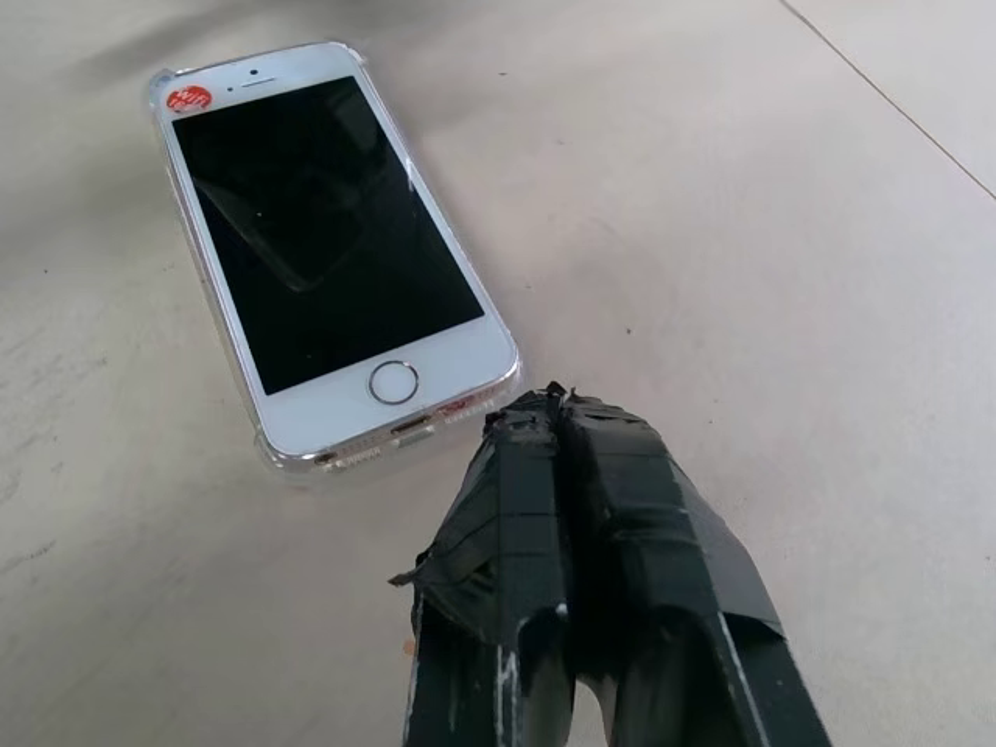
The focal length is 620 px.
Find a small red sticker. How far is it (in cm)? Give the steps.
Position in the image: (184, 100)
Endpoints: (166, 103), (211, 94)
Span in the image = √((211 - 166)² + (103 - 94)²) = 46 px
Actual span ≈ 1.2 cm
Distance from the camera = focal length × actual span / span in the image = 620 × 1.2 / 46 = 16.2 cm
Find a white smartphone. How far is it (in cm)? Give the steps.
Position in the image: (364, 330)
Endpoints: (206, 289), (433, 198)
Span in the image = √((433 - 206)² + (289 - 198)²) = 245 px
Actual span ≈ 5.9 cm
Distance from the camera = focal length × actual span / span in the image = 620 × 5.9 / 245 = 14.9 cm
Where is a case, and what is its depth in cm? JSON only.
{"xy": [420, 427], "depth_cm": 13.7}
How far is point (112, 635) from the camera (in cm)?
11.6
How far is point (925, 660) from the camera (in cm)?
12.3
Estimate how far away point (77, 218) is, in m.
0.15
